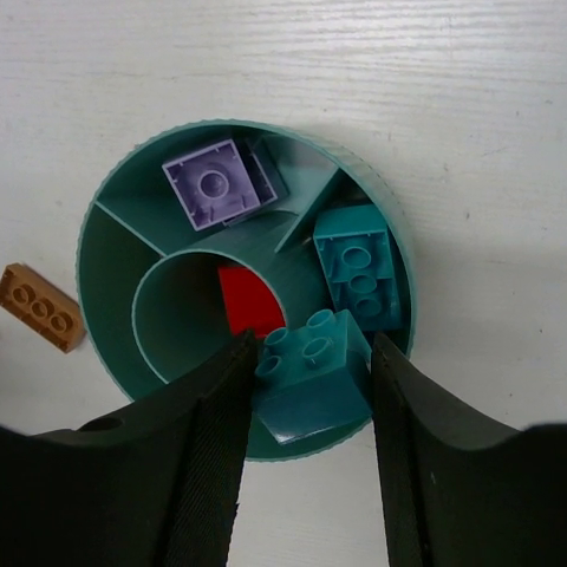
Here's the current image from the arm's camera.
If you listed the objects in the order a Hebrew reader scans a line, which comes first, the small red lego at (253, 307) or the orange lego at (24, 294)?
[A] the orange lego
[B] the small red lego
B
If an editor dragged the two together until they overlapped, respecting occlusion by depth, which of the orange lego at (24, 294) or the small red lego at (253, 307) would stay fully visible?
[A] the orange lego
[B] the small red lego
B
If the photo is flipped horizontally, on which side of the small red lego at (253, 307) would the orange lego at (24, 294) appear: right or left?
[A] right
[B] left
A
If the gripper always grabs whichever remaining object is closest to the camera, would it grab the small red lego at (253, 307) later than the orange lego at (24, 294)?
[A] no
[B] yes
A
